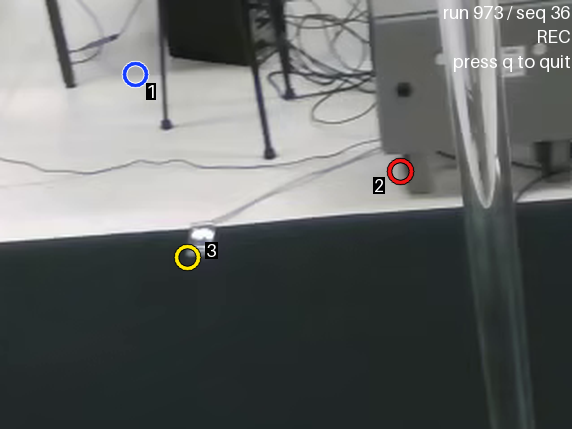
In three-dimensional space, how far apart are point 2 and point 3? 166 cm
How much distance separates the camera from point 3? 78 cm
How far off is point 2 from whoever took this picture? 240 cm
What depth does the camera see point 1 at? 300 cm
